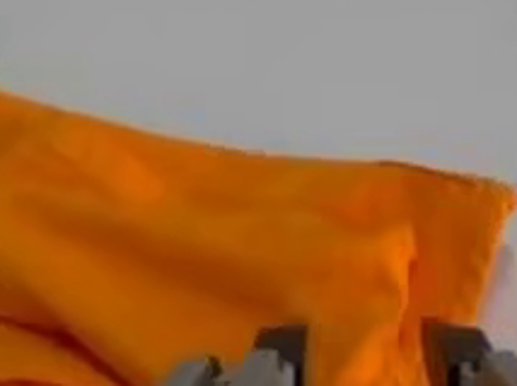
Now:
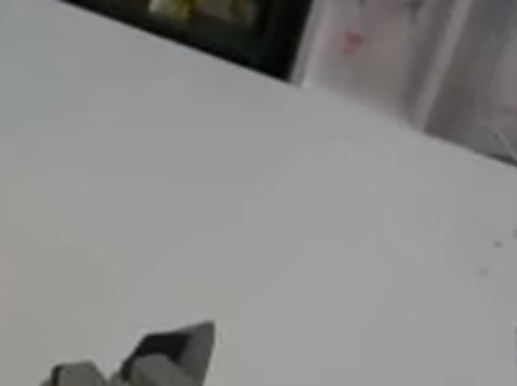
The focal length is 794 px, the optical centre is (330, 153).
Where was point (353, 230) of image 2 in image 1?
out of view
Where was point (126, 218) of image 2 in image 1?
out of view
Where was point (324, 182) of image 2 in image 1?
out of view
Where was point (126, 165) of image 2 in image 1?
out of view
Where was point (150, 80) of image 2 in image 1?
out of view
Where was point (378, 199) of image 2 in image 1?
out of view
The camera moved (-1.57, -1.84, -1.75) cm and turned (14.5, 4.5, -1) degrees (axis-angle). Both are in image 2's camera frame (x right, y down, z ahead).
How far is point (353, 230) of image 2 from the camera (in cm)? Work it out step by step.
Match in image 1: out of view, so can't triangulate
Depth ~ 49.2 cm
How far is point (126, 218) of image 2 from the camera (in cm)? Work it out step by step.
Match in image 1: out of view, so can't triangulate
Depth ~ 42.8 cm
